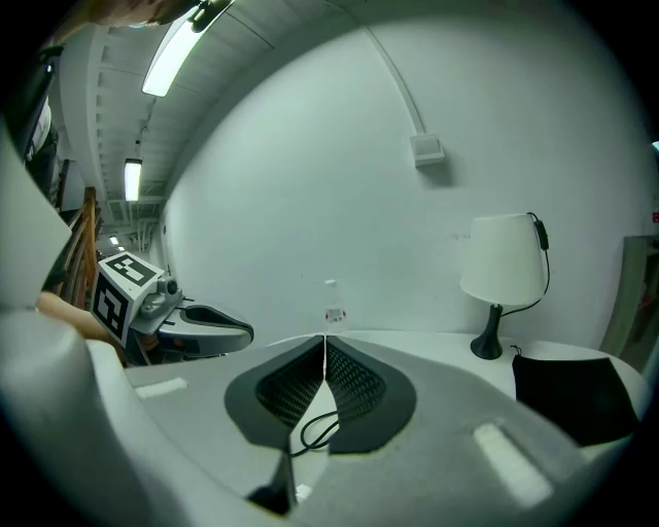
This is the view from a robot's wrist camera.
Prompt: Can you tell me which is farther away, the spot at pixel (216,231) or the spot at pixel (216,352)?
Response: The spot at pixel (216,231).

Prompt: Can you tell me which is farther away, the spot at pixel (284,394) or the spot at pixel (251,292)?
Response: The spot at pixel (251,292).

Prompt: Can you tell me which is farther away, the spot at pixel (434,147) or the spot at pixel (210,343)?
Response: The spot at pixel (434,147).

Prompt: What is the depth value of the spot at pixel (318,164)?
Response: 53.1 centimetres.

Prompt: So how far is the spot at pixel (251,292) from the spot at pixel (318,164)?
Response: 76.8 centimetres.

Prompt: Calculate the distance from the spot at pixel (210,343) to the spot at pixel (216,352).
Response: 1.3 centimetres.

